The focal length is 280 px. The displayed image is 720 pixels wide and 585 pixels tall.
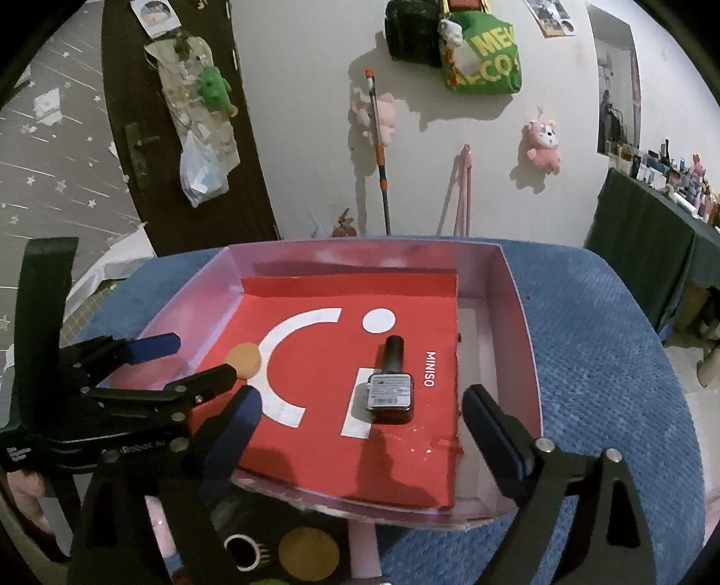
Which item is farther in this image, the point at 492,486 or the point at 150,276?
the point at 150,276

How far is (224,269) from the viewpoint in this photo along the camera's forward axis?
311 mm

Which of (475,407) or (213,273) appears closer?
(475,407)

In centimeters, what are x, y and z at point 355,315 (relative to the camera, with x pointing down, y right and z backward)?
(0.3, -0.5, -28.5)

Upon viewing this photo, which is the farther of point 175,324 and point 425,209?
point 425,209

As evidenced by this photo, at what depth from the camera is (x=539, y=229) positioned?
116.5 cm

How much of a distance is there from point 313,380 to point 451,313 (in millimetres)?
144

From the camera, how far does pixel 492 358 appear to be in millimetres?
221

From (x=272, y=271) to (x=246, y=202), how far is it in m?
1.171

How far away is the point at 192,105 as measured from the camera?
0.710 m

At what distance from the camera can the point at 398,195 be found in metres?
1.274

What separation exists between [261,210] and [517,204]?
1.348 m

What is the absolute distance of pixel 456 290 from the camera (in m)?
0.270

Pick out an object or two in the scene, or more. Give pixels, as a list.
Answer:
- blue cushion (608, 360)

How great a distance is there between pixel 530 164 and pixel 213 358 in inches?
54.66

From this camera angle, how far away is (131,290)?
435mm

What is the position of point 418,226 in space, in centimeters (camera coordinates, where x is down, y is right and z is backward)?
(-44.7, 29.8, -136.2)

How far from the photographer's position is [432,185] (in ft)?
3.909
